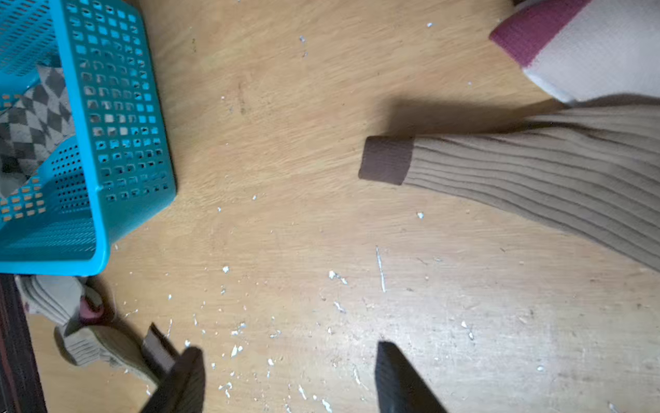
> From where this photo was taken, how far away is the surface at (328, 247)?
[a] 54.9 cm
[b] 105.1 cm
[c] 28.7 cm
c
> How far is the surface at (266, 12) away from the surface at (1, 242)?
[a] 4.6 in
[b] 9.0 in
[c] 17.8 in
c
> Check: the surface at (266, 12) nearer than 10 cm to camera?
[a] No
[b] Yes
a
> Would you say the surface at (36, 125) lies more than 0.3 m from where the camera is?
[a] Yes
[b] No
a
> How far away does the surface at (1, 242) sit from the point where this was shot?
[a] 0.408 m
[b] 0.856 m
a
